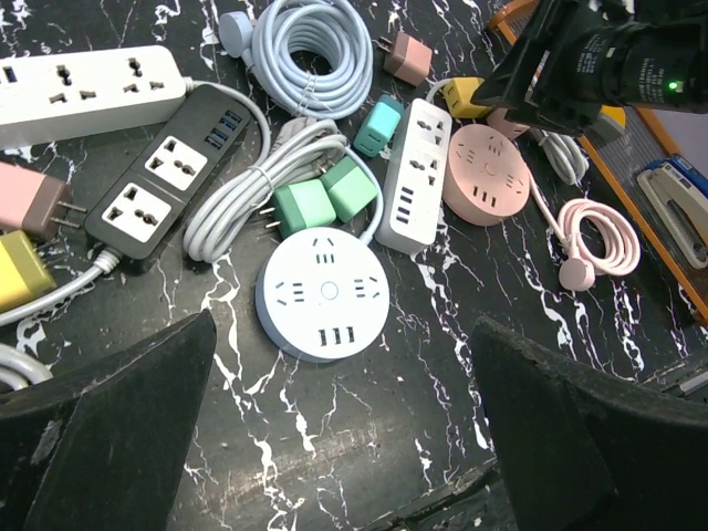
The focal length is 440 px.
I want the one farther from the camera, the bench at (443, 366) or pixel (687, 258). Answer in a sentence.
That's pixel (687, 258).
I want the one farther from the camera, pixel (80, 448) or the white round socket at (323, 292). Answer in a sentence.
That's the white round socket at (323, 292).
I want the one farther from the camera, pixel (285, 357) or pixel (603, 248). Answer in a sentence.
That's pixel (603, 248).
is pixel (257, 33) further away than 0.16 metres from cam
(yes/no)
Yes
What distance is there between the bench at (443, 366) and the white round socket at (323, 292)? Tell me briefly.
Somewhere around 0.143 metres.
